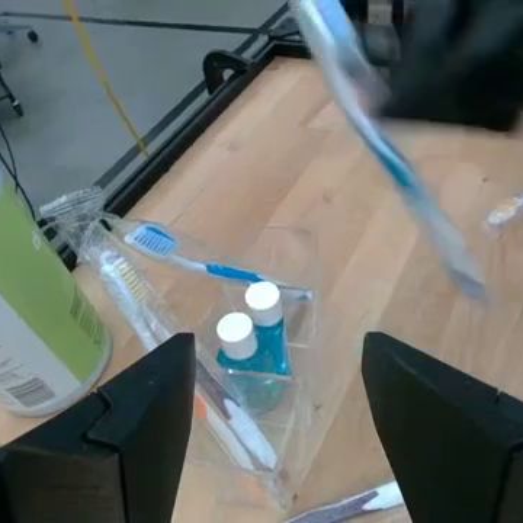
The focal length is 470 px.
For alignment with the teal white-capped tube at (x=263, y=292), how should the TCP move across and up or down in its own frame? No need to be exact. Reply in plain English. Go 1 cm to the right and 5 cm down.
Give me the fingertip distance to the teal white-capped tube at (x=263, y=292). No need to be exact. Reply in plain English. Estimated at 17 cm.
